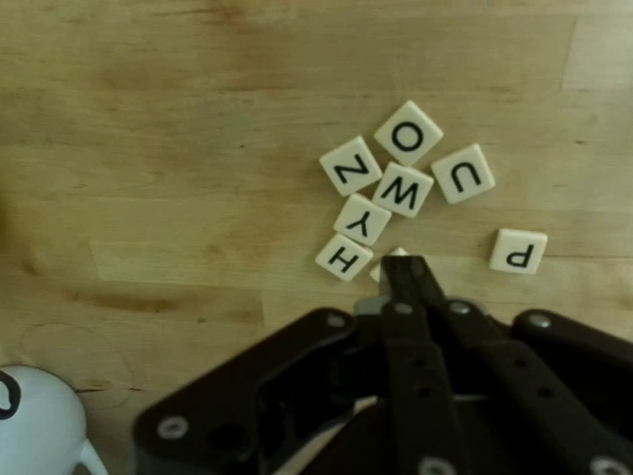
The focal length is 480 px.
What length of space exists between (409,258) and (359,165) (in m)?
0.045

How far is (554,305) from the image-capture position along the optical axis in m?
0.214

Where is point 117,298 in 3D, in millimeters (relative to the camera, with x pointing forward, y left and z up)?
(246, 101, -31)

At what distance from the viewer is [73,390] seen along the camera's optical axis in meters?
0.287

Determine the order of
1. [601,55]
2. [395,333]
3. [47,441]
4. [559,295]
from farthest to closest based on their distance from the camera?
[47,441] → [559,295] → [601,55] → [395,333]

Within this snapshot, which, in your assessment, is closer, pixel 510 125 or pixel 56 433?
pixel 510 125

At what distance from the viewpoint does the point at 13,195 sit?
221 mm

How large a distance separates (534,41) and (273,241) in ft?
0.412

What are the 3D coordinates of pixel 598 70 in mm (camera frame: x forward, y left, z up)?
(164, -95, 56)

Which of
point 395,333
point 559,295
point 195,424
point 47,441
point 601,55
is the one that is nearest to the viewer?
point 195,424

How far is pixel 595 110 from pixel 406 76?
0.220 ft

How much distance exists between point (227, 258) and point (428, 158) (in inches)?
3.97

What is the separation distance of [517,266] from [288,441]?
135 millimetres

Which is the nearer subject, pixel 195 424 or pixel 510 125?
pixel 195 424

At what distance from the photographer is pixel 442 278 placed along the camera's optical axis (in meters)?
0.214

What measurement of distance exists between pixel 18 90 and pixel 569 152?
21.5 centimetres

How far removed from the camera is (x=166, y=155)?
0.201 metres

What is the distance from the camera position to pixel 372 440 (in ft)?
0.277

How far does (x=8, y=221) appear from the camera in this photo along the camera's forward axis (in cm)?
23.0

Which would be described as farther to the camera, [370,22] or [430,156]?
[430,156]

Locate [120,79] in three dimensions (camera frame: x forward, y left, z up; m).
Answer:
(0.187, 0.076, 0.061)

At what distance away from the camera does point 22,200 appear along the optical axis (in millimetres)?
223

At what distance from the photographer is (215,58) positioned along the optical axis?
7.01 inches
